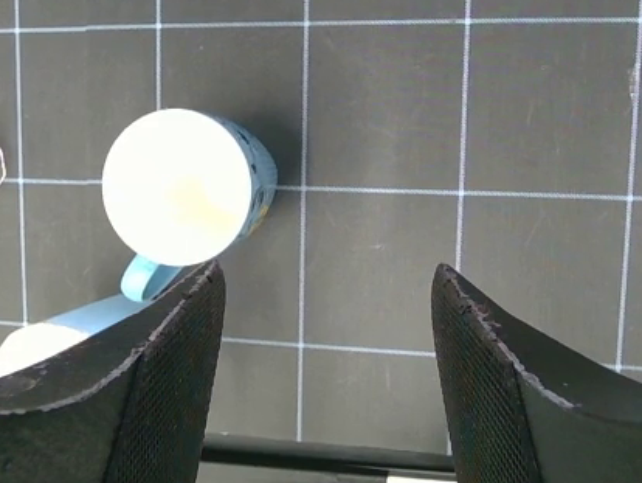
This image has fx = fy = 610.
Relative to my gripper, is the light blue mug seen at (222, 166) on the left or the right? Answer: left
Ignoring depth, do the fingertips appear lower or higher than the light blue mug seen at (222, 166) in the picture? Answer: lower
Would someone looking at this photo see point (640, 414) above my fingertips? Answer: no
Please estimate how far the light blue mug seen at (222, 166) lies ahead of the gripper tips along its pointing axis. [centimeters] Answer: 13.1 cm
